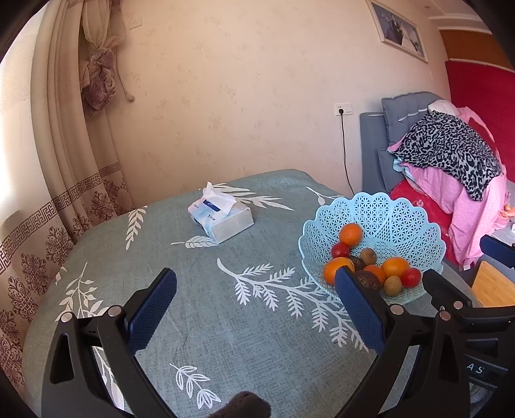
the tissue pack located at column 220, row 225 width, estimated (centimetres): 8.4
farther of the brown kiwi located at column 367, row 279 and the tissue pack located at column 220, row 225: tissue pack
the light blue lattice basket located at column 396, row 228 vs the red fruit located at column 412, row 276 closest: red fruit
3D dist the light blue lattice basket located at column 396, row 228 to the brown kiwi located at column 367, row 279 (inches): 5.7
